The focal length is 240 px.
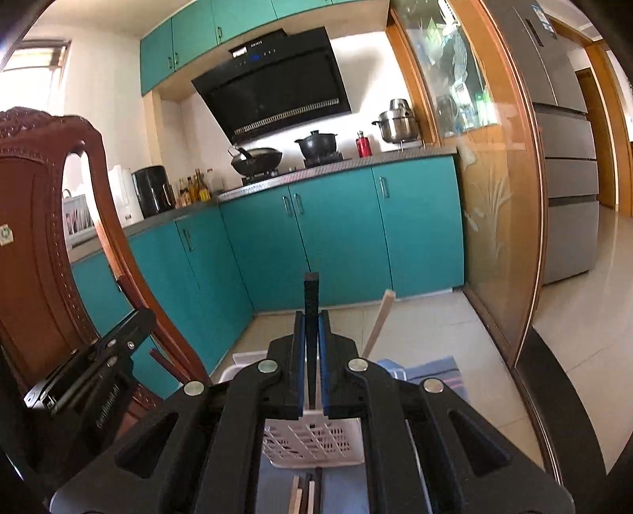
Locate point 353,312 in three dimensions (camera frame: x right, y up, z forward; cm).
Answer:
(21.7, -31.1, 131.3)

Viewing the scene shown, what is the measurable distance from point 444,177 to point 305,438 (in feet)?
3.879

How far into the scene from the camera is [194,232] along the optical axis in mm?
1049

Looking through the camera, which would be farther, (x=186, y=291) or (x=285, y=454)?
(x=186, y=291)

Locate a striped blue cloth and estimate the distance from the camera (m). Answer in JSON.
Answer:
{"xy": [431, 370], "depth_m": 0.319}

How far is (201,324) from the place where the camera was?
1.003m

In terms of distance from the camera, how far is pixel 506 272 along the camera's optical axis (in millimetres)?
704

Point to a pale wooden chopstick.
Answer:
(379,322)

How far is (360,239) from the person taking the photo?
3.968ft

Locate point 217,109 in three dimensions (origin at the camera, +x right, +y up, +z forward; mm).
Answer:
(-652, 993, 1343)

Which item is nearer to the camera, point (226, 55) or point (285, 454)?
point (285, 454)

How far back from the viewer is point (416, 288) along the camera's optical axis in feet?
4.086

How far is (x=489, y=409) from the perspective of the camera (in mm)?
528

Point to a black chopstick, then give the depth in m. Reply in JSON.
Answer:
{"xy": [311, 312], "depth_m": 0.118}

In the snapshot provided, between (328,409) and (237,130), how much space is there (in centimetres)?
179.2

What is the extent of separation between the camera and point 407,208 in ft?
3.641

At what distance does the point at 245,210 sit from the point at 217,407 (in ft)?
4.192

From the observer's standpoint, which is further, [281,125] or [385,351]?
[281,125]

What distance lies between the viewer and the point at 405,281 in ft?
4.080

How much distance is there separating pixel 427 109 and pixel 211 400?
1649 millimetres
